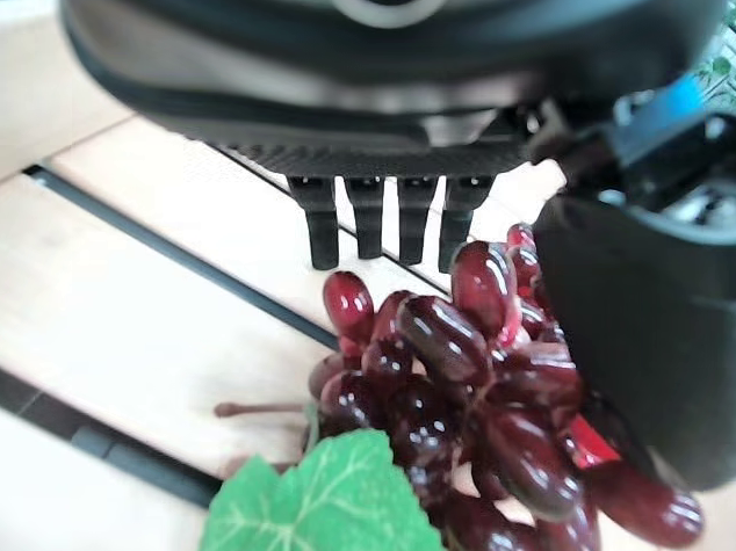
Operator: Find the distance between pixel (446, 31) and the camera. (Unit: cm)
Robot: 4.3 centimetres or so.
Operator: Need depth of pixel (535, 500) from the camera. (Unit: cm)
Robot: I'd say 7.1 centimetres.
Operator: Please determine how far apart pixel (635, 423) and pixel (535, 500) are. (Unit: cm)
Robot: I get 2.6 centimetres.
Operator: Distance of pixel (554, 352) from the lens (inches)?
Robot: That's 3.4 inches.
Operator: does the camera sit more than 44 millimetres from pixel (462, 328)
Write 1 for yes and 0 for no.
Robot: 1
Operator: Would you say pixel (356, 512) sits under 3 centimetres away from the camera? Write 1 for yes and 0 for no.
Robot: 0
